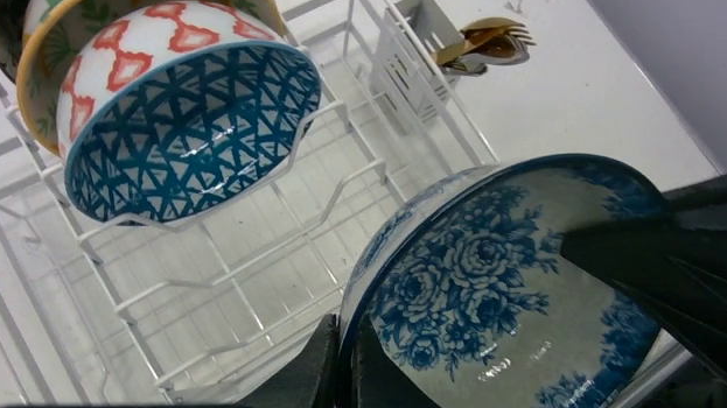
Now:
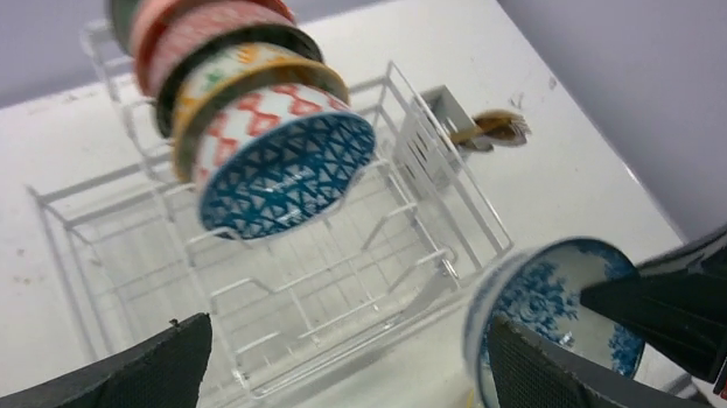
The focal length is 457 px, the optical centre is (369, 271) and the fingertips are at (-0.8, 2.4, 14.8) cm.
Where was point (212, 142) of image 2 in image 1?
[67, 103]
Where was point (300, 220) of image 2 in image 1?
[239, 189]
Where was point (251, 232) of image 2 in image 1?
[173, 211]
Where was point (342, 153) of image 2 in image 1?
[281, 95]
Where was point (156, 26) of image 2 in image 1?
out of view
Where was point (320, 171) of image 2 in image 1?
[257, 122]
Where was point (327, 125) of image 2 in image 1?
[255, 58]
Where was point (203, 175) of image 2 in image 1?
[63, 153]
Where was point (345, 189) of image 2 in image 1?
[292, 143]
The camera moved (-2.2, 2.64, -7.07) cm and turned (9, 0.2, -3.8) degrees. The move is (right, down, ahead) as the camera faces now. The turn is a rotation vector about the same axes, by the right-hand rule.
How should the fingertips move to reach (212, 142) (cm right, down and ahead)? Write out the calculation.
Match in image 1: (67, 103)
Lens distortion: small
Corrected for the turn = (67, 103) rotated by (-9, -0.2, 3.8) degrees = (88, 162)
Disparity in x = 88 - 212 = -124 px
Pixels from centre = 88 - 369 = -281 px
Depth = (focal length × move right - pixels from centre × move ahead) / disparity = (457 × (-2.2) - (-281) × (-7.07)) / (-124) = (-1005.4 - 1986.67) / (-124) = -2992.07 / (-124) = 24.1 cm
Right of the camera = (x - centre x) × depth / focal length = (212 - 369) × 24.1 / 457 = -8.3 cm
Down from the camera = (y - centre y) × depth / focal length = (142 - 271) × 24.1 / 457 = -6.8 cm
Offset = (right, down, depth) - fingertips = (-8.3, -6.8, 24.1) - (-0.8, 2.4, 14.8) = (-7.5, -9.2, 9.3) cm
Between the fingers? no
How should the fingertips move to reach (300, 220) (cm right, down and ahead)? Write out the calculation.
Match in image 1: (239, 189)
Lens distortion: small
Corrected for the turn = (239, 189) rotated by (-9, -0.2, 3.8) degrees = (243, 253)
Disparity in x = 243 - 300 = -57 px
Pixels from centre = 243 - 369 = -126 px
Depth = (focal length × move right - pixels from centre × move ahead) / disparity = (457 × (-2.2) - (-126) × (-7.07)) / (-57) = (-1005.4 - 890.82) / (-57) = -1896.22 / (-57) = 33.3 cm
Right of the camera = (x - centre x) × depth / focal length = (300 - 369) × 33.3 / 457 = -5.0 cm
Down from the camera = (y - centre y) × depth / focal length = (220 - 271) × 33.3 / 457 = -3.7 cm
Offset = (right, down, depth) - fingertips = (-5.0, -3.7, 33.3) - (-0.8, 2.4, 14.8) = (-4.2, -6.1, 18.5) cm
Between the fingers? no
